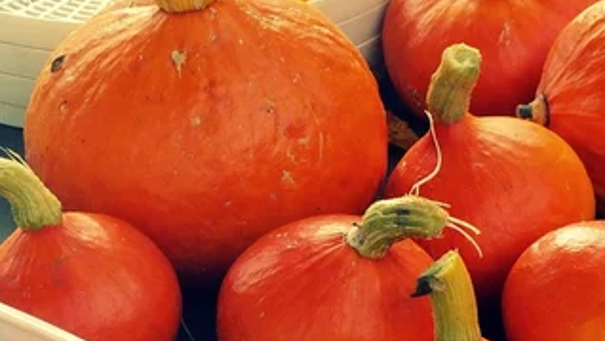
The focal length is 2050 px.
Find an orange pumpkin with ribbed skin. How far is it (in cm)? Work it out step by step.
Pixel: (208, 113)
Edges: (33, 94), (383, 128)
Span in the image = √((383 - 33)² + (128 - 94)²) = 352 px
Physical span ≈ 17.3 cm
Depth = focal length × physical span / span in the image = 2050 × 17.3 / 352 = 100.8 cm
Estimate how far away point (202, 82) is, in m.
0.993
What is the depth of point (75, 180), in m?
1.028
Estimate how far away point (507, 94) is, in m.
1.120
